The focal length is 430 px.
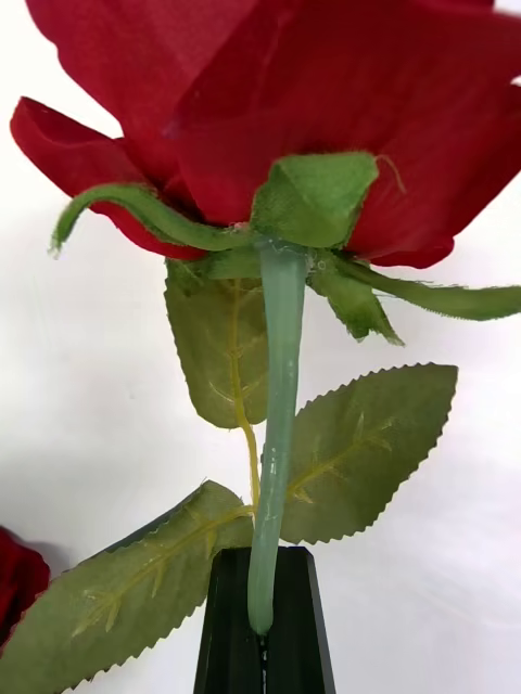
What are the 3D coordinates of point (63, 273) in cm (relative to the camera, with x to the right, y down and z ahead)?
(-8.4, -3.3, 18.5)

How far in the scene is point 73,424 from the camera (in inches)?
7.60

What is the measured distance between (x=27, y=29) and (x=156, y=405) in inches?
6.51

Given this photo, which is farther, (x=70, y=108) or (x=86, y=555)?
(x=86, y=555)

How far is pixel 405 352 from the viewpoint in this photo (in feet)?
0.627

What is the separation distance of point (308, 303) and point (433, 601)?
15.7 centimetres

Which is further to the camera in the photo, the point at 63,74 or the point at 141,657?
the point at 141,657

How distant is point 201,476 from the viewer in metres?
0.196

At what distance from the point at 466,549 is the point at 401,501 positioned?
0.134ft

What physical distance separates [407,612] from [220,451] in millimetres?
122

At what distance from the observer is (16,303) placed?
7.34 inches

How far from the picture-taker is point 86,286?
18.6 cm

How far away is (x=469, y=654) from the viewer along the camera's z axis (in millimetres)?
209

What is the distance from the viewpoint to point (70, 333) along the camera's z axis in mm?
188

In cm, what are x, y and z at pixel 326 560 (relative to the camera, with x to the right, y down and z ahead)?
(3.4, 10.1, 20.2)

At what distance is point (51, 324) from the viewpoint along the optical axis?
0.188 m

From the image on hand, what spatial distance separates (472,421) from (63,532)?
7.77 inches

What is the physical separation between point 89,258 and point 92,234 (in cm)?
1.0

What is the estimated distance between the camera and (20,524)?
0.198 m

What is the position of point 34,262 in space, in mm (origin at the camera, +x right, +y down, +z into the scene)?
(-96, -37, 185)

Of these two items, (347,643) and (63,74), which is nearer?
(63,74)
